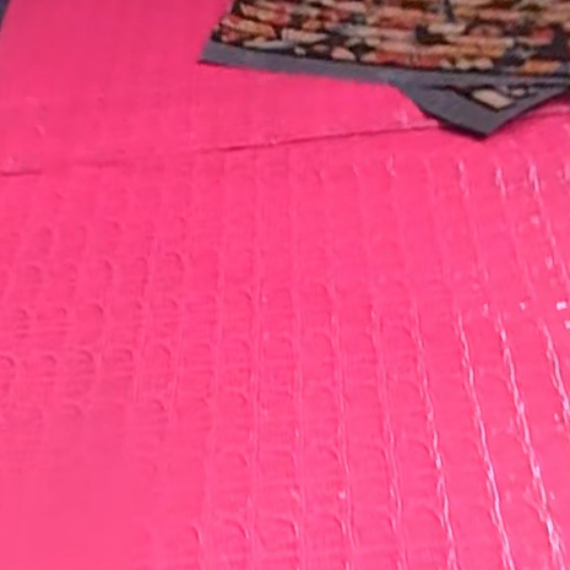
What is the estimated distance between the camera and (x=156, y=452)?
0.943 feet

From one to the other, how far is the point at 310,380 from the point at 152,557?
0.287ft

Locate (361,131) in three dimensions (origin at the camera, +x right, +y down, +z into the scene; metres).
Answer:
(0.039, -0.079, 0.399)

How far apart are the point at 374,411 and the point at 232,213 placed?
5.10 inches

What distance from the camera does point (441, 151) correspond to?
383 millimetres

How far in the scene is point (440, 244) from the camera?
1.117 ft

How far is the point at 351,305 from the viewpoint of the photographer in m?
0.32

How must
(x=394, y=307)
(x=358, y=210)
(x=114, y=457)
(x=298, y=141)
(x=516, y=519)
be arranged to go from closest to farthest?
(x=516, y=519), (x=114, y=457), (x=394, y=307), (x=358, y=210), (x=298, y=141)

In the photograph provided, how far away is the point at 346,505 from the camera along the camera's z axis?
0.26 metres

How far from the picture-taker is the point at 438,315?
0.32m

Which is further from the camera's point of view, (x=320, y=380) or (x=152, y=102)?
(x=152, y=102)

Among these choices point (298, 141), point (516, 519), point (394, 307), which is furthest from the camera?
point (298, 141)

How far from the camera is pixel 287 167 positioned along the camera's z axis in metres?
0.39

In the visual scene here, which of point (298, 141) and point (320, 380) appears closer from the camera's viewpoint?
point (320, 380)

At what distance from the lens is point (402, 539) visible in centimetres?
25.2

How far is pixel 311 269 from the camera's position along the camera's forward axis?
13.31 inches

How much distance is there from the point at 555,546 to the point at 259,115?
26.2cm

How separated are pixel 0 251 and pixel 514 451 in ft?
0.83

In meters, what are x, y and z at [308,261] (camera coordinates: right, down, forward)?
(0.010, -0.010, 0.341)

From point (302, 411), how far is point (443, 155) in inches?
6.25

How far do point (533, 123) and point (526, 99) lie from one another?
1.4 cm

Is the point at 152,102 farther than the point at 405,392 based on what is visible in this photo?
Yes

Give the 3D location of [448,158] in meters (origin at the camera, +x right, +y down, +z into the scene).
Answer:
(0.079, -0.061, 0.377)
